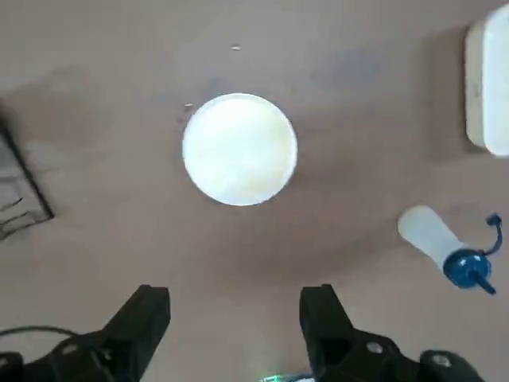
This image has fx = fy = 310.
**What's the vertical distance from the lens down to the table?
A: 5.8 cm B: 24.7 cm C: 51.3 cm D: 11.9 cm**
C

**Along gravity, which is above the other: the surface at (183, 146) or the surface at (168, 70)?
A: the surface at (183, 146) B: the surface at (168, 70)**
A

